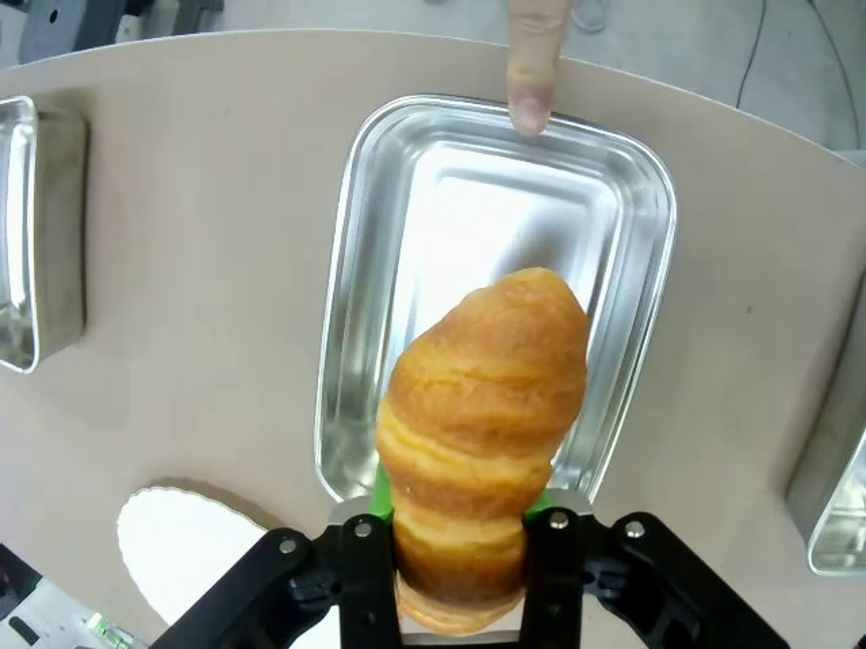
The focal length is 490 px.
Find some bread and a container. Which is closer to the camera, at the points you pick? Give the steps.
Bread: pixel (479, 406), depth ≈ 9.8 cm
Container: pixel (43, 138), depth ≈ 20.9 cm
Compare the depths: 9.8 < 20.9
Closer: bread
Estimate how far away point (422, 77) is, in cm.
21.4
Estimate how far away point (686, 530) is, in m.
0.26
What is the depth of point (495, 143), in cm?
21.0
